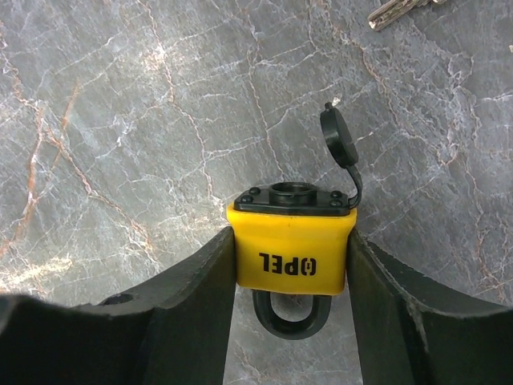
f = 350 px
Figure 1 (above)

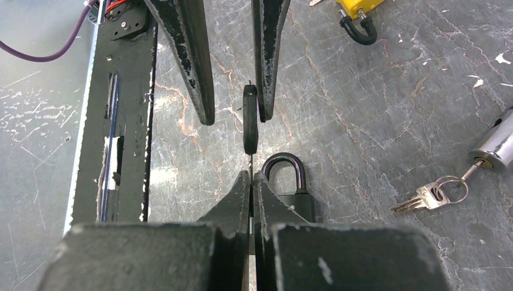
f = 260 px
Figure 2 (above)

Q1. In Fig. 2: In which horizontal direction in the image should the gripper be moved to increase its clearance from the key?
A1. Left.

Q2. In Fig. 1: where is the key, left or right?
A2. Right.

